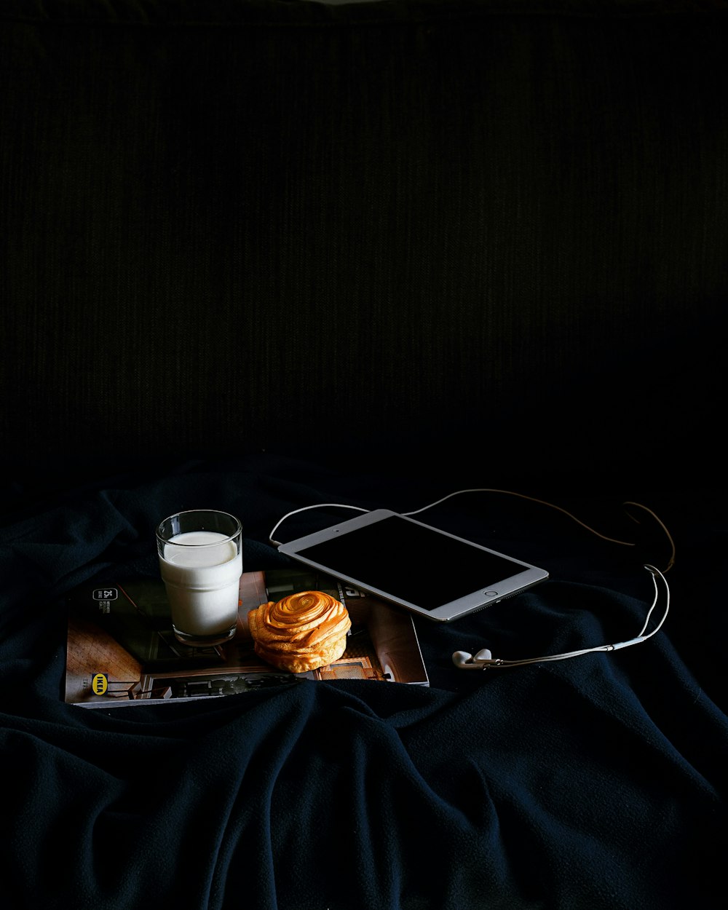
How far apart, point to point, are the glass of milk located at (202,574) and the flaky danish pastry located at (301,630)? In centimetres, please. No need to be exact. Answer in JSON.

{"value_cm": 9}

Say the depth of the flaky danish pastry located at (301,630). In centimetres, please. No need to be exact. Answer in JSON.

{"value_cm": 116}

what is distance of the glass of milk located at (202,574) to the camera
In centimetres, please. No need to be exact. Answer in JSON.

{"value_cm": 116}

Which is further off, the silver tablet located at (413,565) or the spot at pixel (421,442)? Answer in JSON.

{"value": "spot at pixel (421,442)"}

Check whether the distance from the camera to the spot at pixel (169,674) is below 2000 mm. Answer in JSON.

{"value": true}

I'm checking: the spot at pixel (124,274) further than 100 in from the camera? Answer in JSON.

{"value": false}

